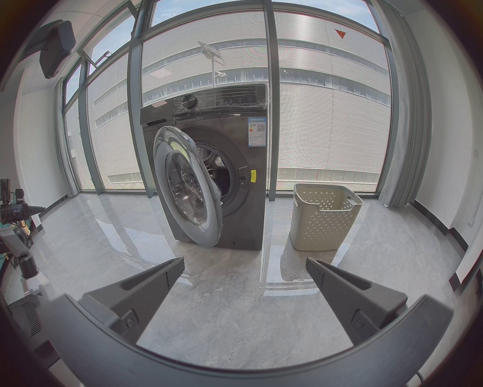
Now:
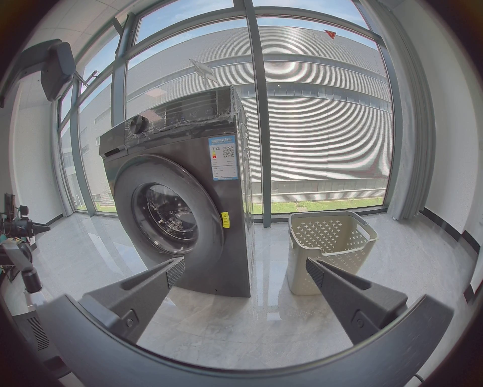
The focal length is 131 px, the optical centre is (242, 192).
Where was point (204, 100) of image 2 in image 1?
[247, 91]
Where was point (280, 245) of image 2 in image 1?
[284, 214]
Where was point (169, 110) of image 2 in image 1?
[219, 94]
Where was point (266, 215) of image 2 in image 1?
[271, 190]
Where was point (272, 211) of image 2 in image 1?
[277, 187]
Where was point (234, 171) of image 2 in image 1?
[264, 141]
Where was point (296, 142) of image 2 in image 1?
[300, 128]
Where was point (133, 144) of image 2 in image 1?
[182, 117]
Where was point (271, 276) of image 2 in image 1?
[277, 236]
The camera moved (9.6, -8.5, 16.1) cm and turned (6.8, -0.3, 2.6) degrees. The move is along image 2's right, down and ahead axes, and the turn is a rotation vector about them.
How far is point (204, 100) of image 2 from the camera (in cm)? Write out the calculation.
In image 1: (247, 91)
Lens distortion: too large to triangulate
Depth by eye: about 27.0 cm
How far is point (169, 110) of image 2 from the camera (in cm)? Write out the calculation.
In image 1: (219, 94)
Lens distortion: too large to triangulate
Depth by eye: about 28.6 cm
